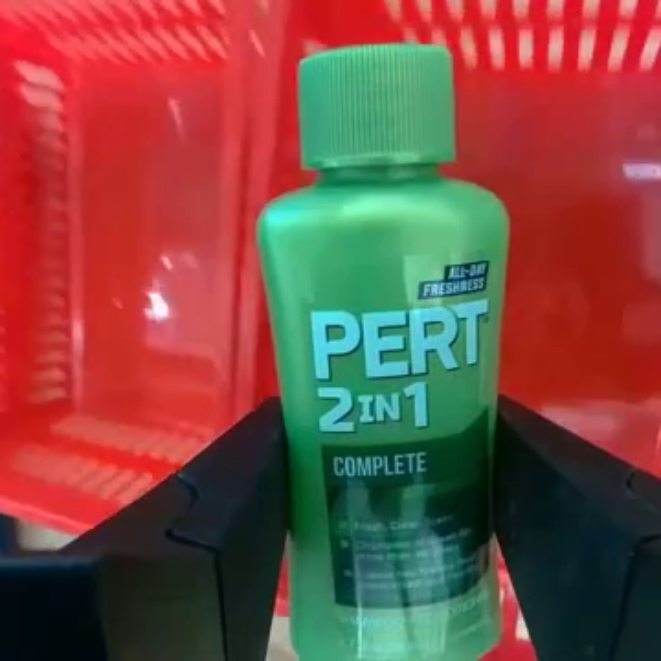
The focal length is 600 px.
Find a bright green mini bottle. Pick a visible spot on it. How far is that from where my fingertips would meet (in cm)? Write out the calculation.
Where the fingertips would meet: at (398, 432), depth: about 10.9 cm
Bright green mini bottle: at (382, 239), depth: about 7.7 cm
Forward = object depth - fingertip depth = 7.7 - 10.9 = -3.2 cm
Right of the fingertips: about -0.5 cm
Down from the fingertips: about -3.0 cm
Total distance = sqrt(forward^2 + right^2 + down^2) = sqrt((-3.2)^2 + (-0.5)^2 + (-3.0)^2) = 4.4 cm
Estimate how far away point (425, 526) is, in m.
0.09
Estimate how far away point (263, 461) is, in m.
0.08
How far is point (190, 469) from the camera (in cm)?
7.6
